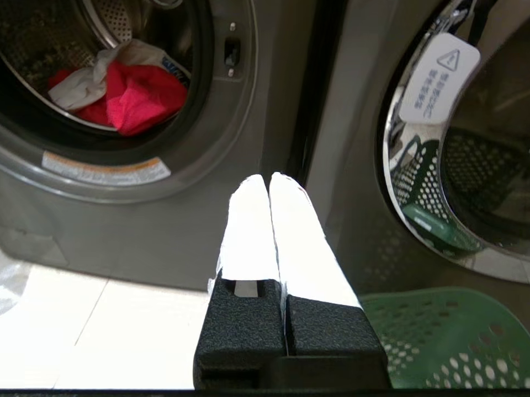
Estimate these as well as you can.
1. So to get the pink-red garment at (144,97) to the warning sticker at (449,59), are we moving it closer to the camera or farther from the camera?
closer
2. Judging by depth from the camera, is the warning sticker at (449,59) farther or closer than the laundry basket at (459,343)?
closer
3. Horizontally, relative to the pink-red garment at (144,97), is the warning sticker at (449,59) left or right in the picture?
right
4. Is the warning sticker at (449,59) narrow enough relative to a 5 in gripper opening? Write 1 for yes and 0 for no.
1
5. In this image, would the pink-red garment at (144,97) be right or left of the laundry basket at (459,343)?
left
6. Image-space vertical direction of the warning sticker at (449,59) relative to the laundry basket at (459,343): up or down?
up
